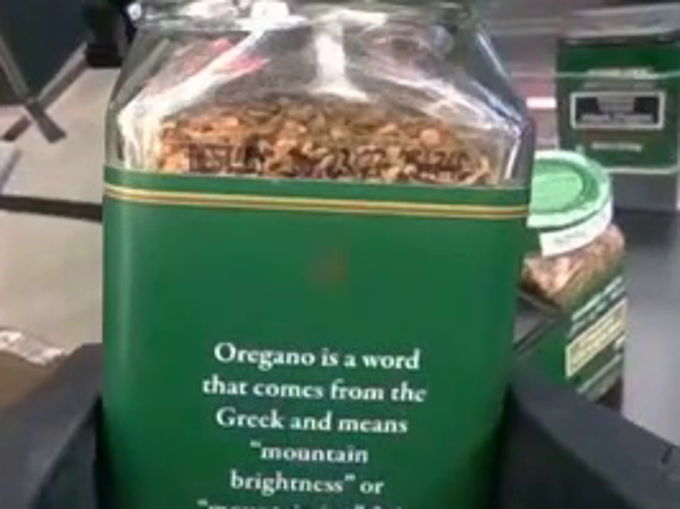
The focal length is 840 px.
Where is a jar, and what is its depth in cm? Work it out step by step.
Position in the image: (315, 251)
Opposite edges: (106, 257), (522, 257)
Size in the image = 522 - 106 = 416 px
True size ≈ 4.1 cm
Distance = focal length × true size / size in the image = 840 × 4.1 / 416 = 8.3 cm
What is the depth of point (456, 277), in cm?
7.9
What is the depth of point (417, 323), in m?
0.080
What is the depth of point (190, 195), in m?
0.078
